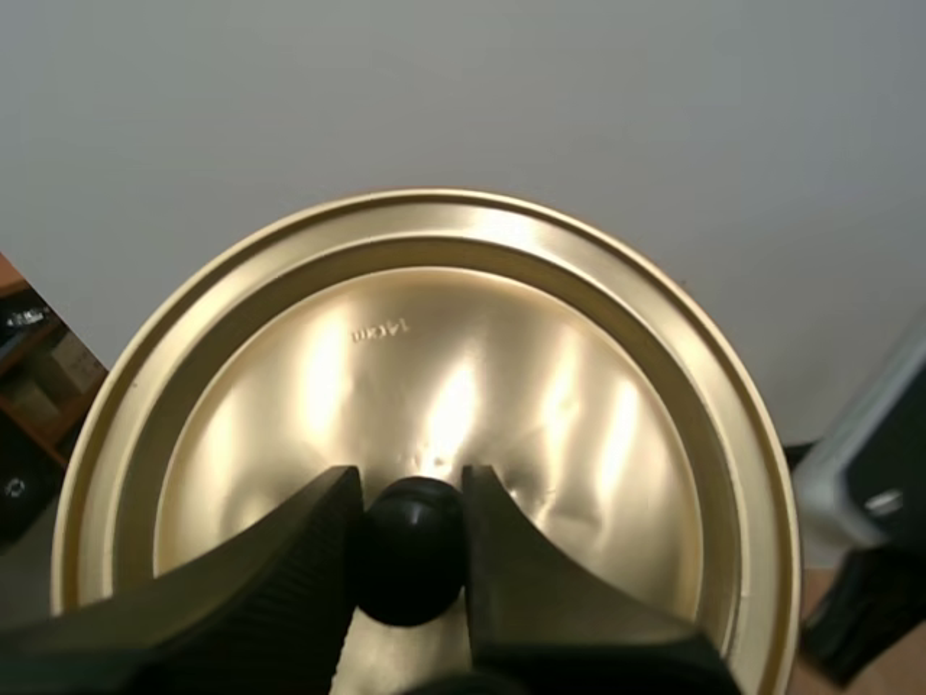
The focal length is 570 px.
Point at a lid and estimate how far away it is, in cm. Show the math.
Pixel: (397, 333)
Edges: (106, 382), (782, 462)
Apparent size = sqrt((782 - 106)^2 + (462 - 382)^2) = 681 px
True size: about 15.9 cm
Depth = focal length * true size / apparent size = 570 * 15.9 / 681 = 13.3 cm
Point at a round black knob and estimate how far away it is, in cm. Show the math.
Pixel: (407, 571)
Edges: (407, 478), (407, 626)
Apparent size = 626 - 478 = 148 px
True size: about 3.0 cm
Depth = focal length * true size / apparent size = 570 * 3.0 / 148 = 11.6 cm
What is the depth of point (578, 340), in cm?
14.5
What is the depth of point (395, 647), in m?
0.13
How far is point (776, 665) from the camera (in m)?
0.12
